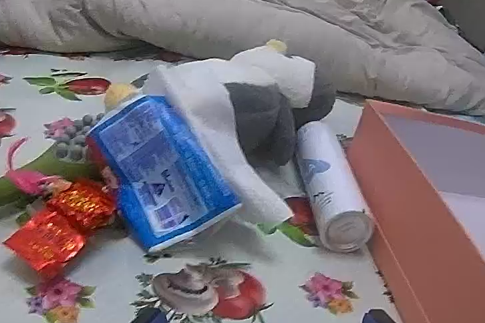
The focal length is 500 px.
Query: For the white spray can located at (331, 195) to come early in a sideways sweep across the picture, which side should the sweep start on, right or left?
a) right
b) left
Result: a
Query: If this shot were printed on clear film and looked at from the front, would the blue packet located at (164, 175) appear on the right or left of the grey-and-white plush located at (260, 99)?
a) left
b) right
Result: a
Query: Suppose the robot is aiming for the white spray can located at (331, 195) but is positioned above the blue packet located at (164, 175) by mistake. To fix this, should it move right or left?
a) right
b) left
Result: a
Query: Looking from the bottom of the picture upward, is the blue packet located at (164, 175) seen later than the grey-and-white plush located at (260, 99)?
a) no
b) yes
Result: a
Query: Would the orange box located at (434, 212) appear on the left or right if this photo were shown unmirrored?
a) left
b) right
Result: b
